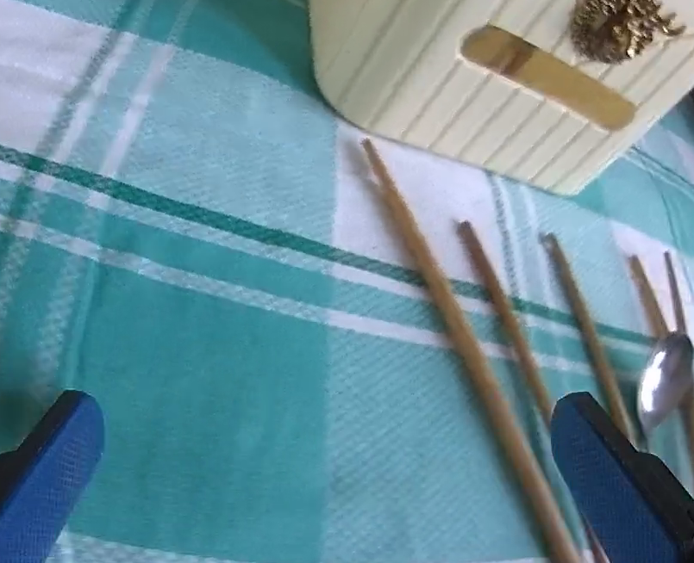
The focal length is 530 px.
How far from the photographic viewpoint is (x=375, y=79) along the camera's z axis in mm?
192

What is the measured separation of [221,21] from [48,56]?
0.265 feet

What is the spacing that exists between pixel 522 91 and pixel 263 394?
0.496ft

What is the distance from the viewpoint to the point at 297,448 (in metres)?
0.14

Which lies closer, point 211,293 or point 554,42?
point 211,293

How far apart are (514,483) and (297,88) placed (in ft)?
0.56

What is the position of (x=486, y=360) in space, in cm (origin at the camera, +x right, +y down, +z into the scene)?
(4.7, 2.7, 17.6)

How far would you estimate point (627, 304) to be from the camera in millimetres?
244

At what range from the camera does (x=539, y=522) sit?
0.511ft

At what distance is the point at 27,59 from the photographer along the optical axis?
0.497 feet

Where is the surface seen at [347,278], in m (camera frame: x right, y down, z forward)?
(0.000, -0.001, 0.170)

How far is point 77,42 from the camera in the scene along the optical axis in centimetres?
16.6

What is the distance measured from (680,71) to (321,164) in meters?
0.16

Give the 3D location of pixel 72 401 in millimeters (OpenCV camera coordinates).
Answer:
(-56, 26, 98)

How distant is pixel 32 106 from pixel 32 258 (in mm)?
58

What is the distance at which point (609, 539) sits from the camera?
0.261 feet

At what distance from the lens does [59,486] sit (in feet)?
0.28

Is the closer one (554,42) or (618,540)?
(618,540)

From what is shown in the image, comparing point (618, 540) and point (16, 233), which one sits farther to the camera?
point (16, 233)

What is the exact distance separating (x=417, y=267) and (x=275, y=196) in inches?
2.19

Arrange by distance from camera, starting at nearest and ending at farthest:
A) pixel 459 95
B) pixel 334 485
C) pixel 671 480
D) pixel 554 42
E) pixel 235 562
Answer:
1. pixel 671 480
2. pixel 235 562
3. pixel 334 485
4. pixel 554 42
5. pixel 459 95

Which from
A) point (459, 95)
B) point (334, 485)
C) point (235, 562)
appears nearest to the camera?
point (235, 562)

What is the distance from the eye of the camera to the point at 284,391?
0.466ft
